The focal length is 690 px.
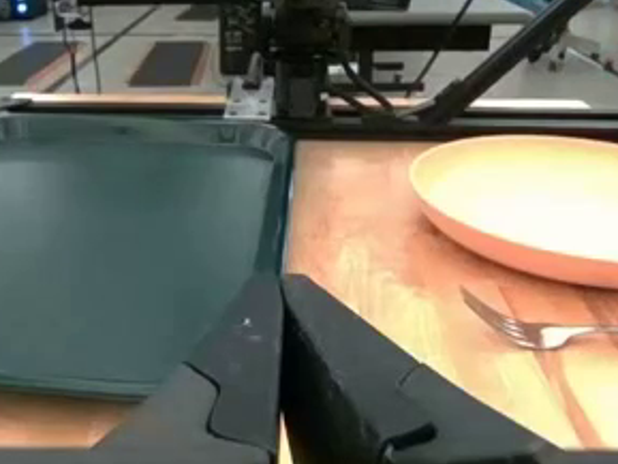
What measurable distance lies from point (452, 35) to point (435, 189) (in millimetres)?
474

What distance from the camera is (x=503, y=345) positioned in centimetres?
43.2

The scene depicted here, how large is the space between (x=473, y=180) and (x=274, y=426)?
0.593 meters

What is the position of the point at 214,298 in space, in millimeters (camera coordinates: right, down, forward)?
(-64, 44, 464)

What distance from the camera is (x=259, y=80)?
2.658ft

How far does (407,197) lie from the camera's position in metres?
0.632

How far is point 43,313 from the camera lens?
0.435 metres

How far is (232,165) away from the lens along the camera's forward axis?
69.0 centimetres

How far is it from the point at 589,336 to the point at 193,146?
441mm

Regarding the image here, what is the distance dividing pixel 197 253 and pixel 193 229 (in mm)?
39

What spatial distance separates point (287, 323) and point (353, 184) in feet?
1.876

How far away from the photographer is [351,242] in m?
0.550

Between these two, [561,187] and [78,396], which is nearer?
[78,396]

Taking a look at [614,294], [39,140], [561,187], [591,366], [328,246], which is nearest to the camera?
[591,366]

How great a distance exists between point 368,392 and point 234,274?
42.5cm

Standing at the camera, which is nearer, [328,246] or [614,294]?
[614,294]

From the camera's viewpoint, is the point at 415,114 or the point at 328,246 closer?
the point at 328,246

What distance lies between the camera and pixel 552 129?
0.779 metres

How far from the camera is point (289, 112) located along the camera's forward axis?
0.767 metres

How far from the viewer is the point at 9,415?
350 millimetres

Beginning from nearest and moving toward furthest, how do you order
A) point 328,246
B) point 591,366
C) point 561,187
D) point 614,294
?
point 591,366 → point 614,294 → point 328,246 → point 561,187

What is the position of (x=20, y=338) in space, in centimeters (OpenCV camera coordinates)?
(-17.7, 6.6, 40.9)

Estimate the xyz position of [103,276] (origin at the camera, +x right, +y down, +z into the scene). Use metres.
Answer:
(-0.146, 0.032, 0.481)
